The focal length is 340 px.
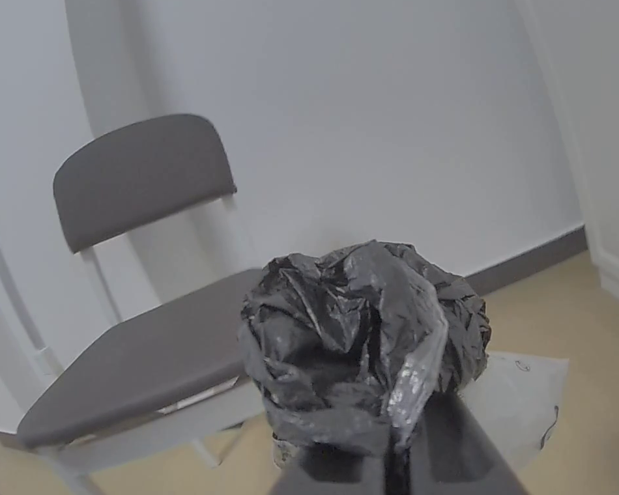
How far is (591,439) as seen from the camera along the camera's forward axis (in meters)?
0.412

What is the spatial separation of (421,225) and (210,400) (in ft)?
2.393

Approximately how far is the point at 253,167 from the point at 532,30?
2.662 ft

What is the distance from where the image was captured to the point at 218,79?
90.8cm

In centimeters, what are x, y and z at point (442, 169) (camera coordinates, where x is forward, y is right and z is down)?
(85.9, 36.4, -21.1)

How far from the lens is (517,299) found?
2.821ft

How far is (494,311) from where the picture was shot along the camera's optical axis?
87.3 centimetres

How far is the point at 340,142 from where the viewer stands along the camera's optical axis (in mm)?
894

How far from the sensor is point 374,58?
801 mm

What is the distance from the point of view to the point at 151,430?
0.375 metres

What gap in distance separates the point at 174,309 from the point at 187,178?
248mm

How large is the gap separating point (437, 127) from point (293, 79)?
424 mm

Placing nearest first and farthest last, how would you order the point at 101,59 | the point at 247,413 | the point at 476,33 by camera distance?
the point at 247,413 → the point at 476,33 → the point at 101,59

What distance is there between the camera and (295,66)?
2.793ft

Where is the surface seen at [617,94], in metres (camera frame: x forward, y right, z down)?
(0.360, 0.495, -0.234)

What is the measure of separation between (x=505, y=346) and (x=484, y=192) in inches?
16.73

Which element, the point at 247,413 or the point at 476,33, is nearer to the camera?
the point at 247,413

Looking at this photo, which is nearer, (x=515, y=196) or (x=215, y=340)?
(x=215, y=340)

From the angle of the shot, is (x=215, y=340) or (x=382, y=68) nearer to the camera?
(x=215, y=340)

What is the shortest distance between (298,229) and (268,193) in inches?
5.32

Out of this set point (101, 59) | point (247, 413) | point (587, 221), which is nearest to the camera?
point (247, 413)

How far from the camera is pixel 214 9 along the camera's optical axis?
0.844 meters

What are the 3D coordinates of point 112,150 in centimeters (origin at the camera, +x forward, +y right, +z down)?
(65.1, -41.5, -17.9)
